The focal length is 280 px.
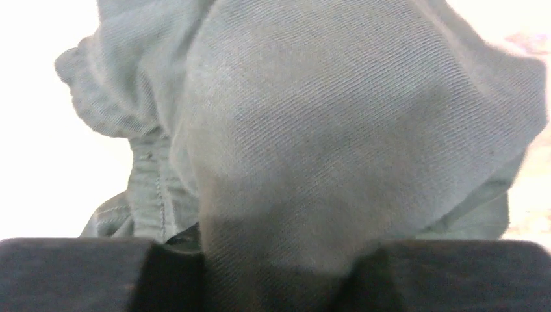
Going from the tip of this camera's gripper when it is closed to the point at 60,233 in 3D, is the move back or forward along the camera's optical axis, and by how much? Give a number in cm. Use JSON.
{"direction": "forward", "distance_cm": 2.3}

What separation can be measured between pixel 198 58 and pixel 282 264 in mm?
56

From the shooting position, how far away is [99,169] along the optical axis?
166 mm

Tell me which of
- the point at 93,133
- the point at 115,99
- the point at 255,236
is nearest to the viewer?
the point at 255,236

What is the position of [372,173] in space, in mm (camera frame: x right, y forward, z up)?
(22, 68, -3)

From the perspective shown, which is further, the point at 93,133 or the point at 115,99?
the point at 93,133

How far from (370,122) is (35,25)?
0.609 ft

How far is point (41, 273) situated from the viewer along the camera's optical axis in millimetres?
32

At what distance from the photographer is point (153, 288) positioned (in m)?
0.032

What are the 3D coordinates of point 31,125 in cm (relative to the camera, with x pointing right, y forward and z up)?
(-14.3, 16.0, 2.0)

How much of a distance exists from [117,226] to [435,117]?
14.8 centimetres

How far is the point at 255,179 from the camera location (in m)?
0.065

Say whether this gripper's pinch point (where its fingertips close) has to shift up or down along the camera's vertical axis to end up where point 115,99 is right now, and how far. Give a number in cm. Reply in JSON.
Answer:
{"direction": "up", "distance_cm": 4.1}

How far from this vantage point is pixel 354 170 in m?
0.067

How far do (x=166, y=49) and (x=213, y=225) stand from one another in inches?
2.61

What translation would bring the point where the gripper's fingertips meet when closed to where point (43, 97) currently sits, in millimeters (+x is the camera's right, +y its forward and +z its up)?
(-132, 7, 51)

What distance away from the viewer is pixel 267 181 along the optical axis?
2.56 inches

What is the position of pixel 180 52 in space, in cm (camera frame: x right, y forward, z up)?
(-3.4, 9.5, 3.7)

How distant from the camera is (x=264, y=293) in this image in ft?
0.216

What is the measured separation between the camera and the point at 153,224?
13.2 cm

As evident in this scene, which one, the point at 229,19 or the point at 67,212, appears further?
the point at 67,212

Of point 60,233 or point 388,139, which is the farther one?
point 60,233

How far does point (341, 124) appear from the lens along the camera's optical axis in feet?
0.217

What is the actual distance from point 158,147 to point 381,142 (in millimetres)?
104

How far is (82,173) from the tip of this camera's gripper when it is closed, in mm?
118

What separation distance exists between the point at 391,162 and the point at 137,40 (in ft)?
0.320

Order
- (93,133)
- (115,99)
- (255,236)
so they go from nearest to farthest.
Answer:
1. (255,236)
2. (115,99)
3. (93,133)
